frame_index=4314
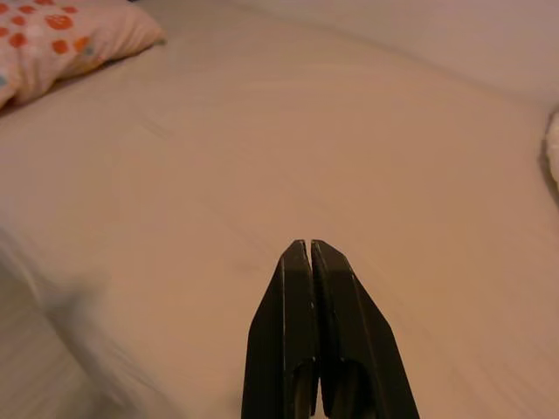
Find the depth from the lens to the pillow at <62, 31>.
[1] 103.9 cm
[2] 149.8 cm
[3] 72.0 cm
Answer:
3
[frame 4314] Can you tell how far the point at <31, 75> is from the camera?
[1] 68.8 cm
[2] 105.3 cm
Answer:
1
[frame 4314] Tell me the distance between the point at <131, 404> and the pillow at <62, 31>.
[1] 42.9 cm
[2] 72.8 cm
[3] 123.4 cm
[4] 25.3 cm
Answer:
2
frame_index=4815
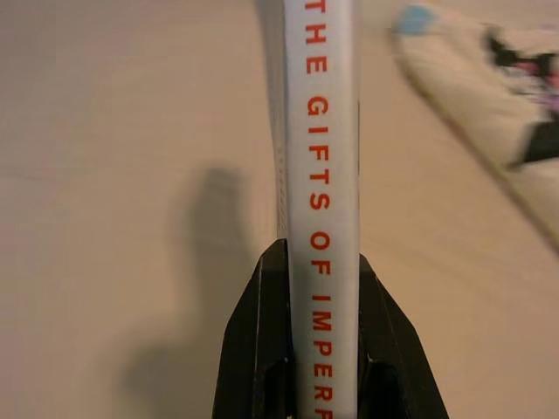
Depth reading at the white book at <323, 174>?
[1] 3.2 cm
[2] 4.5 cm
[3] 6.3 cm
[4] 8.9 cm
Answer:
3
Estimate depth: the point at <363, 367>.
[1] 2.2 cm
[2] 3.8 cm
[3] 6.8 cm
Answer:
3
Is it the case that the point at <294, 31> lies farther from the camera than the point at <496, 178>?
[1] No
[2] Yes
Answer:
1
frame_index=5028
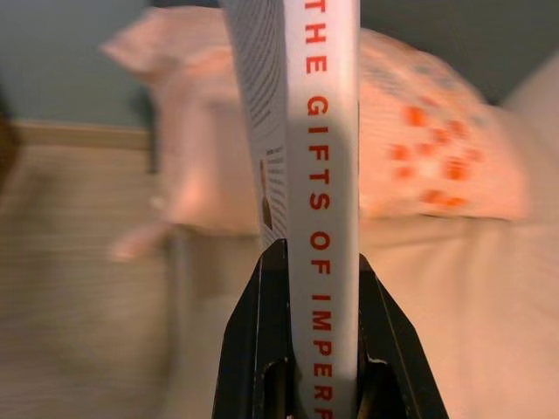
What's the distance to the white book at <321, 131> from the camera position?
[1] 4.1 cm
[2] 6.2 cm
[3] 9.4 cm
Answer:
2
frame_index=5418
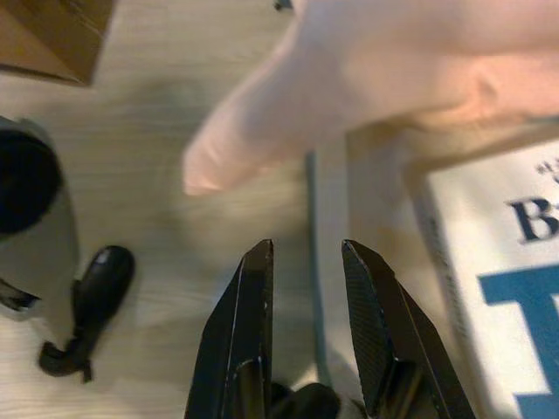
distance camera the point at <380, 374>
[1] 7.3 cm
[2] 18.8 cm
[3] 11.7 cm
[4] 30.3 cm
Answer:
1
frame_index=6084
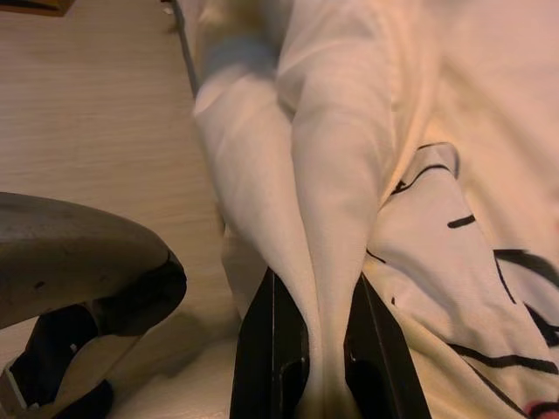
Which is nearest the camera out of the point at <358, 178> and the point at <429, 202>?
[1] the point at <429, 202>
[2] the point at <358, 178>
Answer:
2
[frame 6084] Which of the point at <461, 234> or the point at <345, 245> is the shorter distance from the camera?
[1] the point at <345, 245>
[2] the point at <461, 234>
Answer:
1
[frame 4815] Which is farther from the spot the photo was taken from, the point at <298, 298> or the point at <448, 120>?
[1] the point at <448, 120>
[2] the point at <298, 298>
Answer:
1
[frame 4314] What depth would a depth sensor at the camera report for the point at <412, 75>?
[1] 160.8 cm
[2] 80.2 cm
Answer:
2
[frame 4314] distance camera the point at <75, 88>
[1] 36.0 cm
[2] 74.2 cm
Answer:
2
